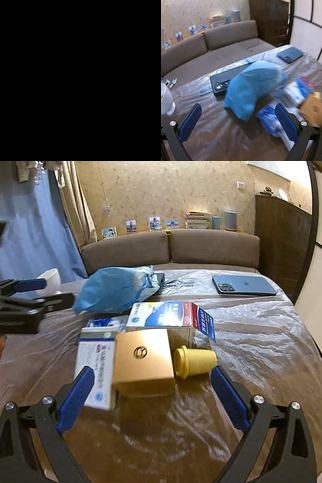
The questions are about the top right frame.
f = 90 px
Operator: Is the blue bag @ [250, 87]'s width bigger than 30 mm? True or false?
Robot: true
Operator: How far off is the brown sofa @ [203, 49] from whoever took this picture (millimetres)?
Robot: roughly 1223 mm
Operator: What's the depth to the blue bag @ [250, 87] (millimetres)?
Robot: roughly 168 mm
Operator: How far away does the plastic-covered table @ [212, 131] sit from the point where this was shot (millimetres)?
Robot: roughly 172 mm
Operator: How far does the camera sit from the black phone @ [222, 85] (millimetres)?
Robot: roughly 238 mm
